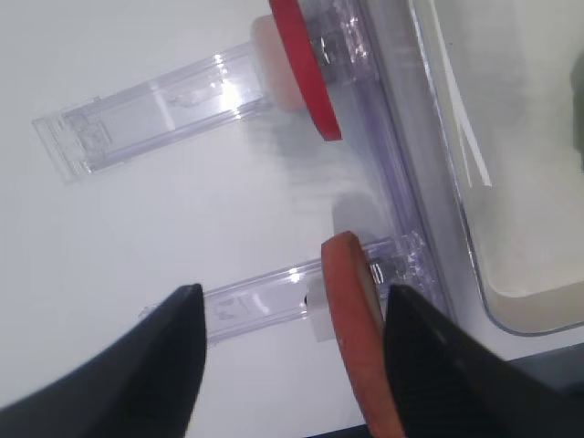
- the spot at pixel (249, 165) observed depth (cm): 25
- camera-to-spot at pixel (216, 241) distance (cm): 27
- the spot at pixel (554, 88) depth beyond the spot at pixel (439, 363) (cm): 15
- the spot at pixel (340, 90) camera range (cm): 24
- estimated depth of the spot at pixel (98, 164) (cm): 26
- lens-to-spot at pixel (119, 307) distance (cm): 29
